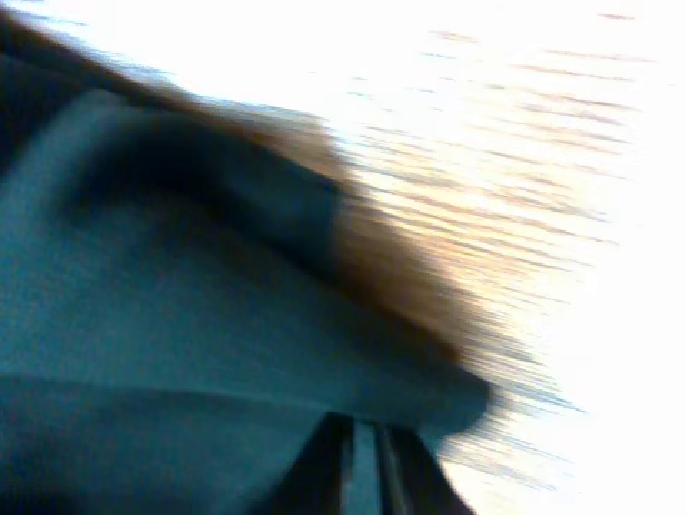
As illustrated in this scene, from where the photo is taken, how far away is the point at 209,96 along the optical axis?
0.294 ft

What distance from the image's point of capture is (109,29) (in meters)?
0.09

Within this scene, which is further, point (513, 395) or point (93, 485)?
point (93, 485)

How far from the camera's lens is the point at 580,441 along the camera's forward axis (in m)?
0.09

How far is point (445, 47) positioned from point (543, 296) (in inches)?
1.84

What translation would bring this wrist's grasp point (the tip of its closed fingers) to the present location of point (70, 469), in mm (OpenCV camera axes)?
(-82, 26, 41)

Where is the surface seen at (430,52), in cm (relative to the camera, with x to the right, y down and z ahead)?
(1.4, -3.3, 7.4)

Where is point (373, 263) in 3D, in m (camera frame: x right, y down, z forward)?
(0.006, 0.001, 0.092)

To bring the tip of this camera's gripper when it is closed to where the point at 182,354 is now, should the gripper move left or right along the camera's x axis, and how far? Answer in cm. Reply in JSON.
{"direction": "left", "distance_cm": 3.4}

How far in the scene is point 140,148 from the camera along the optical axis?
0.277 ft

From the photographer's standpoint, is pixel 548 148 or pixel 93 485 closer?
pixel 548 148

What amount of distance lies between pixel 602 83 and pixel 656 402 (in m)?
0.06

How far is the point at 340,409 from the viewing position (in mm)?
87

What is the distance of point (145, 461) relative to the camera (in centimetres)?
12.8

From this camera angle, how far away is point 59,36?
0.10m

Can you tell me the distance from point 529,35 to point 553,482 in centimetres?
9.0

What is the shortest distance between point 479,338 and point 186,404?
71 millimetres

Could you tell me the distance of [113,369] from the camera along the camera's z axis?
0.09 meters

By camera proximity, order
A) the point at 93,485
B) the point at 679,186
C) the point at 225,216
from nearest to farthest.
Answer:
1. the point at 679,186
2. the point at 225,216
3. the point at 93,485

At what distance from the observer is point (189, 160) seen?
0.09 meters

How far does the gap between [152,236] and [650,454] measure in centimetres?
10.4

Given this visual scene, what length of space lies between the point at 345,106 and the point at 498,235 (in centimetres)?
3.5

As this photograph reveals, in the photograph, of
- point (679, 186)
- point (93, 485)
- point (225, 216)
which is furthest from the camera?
point (93, 485)

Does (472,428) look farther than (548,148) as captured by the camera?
Yes

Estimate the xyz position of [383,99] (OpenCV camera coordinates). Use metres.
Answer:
(0.007, -0.027, 0.079)

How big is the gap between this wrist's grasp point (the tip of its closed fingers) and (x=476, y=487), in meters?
0.04

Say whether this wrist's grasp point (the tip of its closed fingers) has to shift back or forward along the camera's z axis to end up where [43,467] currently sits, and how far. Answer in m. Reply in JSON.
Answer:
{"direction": "forward", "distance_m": 0.043}
